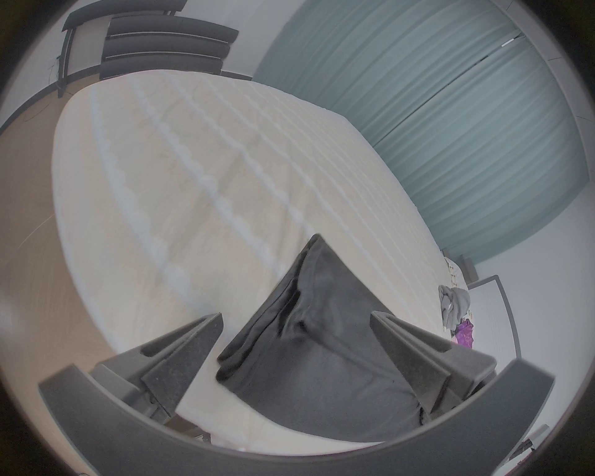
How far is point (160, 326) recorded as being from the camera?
0.083 meters

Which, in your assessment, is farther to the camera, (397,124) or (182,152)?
(397,124)

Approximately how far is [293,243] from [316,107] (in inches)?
31.47

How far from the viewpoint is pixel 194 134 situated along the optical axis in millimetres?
166

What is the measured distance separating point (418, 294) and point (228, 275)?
0.484m

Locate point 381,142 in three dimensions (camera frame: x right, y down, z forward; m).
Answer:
(0.730, -0.823, 1.164)

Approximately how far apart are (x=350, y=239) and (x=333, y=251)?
0.059m

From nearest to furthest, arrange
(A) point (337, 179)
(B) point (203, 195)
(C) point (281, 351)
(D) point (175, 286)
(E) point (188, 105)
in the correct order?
(D) point (175, 286) → (C) point (281, 351) → (B) point (203, 195) → (E) point (188, 105) → (A) point (337, 179)

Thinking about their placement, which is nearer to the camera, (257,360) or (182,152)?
(257,360)

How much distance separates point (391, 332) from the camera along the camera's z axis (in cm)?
6.8

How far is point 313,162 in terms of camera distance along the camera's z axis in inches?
12.24

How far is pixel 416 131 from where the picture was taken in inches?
37.77

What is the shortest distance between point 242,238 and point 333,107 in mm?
1656

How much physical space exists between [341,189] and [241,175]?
0.727 feet

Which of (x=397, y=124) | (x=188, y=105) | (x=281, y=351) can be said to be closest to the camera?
(x=281, y=351)

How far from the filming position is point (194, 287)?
109 millimetres

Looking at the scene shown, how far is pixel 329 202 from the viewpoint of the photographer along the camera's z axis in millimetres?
276

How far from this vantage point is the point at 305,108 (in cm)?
50.8

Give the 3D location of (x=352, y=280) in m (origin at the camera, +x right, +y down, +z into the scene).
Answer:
(0.079, 0.062, 0.219)

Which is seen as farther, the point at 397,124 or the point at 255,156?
the point at 397,124

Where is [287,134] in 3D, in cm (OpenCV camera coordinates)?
(-2.2, -22.0, 30.7)

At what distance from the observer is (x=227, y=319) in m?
0.114

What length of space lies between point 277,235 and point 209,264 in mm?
80
